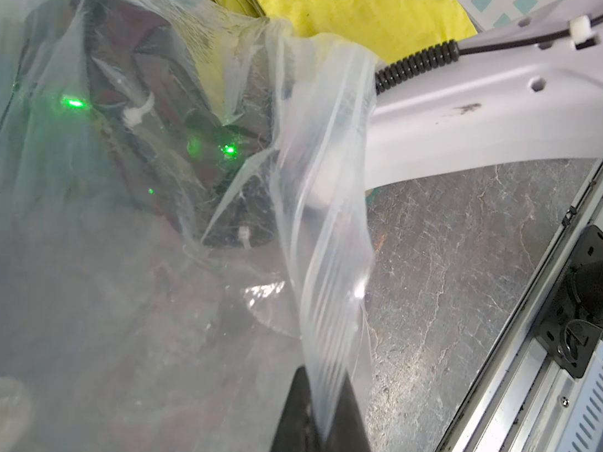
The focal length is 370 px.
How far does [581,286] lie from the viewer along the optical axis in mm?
446

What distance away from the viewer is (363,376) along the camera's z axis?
36.6 cm

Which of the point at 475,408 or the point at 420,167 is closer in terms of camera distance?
the point at 420,167

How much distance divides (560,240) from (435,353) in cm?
24.9

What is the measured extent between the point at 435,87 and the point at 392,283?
27.9cm

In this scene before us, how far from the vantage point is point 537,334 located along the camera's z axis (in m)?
0.432

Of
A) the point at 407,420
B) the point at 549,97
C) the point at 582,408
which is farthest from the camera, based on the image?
the point at 582,408

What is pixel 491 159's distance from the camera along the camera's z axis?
0.156 metres

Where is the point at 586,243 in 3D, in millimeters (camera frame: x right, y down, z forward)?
(376, 20, 479)

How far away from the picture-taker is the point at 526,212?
487 mm

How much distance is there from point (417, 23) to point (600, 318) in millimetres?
384

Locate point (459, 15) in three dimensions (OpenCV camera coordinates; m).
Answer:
(0.189, -0.237, 0.411)

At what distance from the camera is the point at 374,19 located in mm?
384

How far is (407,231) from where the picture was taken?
0.427 m

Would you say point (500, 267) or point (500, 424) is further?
point (500, 267)

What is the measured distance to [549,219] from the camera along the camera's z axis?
49.5cm

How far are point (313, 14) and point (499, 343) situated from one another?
1.272 ft

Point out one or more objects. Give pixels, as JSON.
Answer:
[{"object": "vacuum bag", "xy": [67, 261]}]
